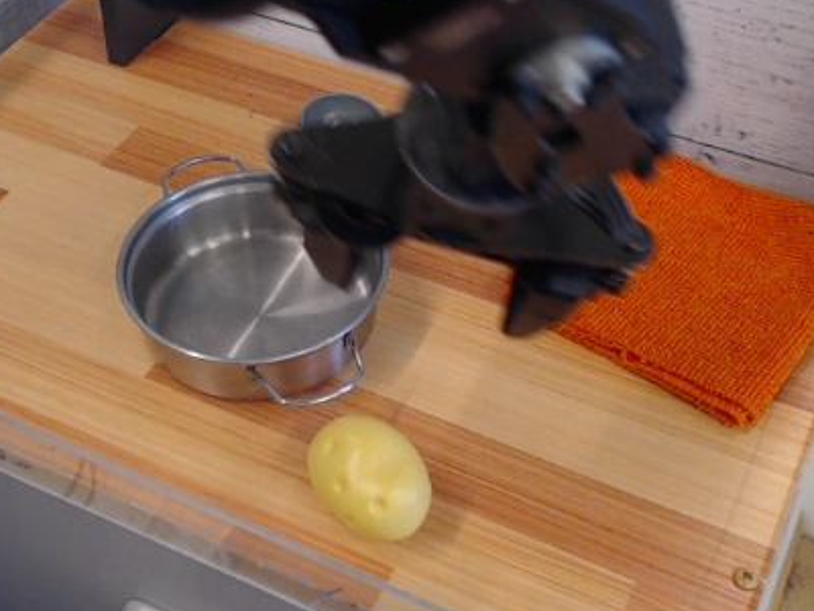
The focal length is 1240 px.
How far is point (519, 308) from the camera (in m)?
0.357
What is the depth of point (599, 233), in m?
0.320
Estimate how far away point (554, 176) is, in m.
0.252
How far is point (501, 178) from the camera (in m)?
0.269
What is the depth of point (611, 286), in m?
0.338
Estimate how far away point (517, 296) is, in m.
0.374
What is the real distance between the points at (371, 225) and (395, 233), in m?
0.007
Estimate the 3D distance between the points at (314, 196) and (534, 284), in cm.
6.4
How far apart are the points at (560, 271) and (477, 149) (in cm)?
8.9
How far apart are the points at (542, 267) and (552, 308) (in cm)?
1.2
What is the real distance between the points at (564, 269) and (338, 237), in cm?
6.1
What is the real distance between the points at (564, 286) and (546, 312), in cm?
1.5
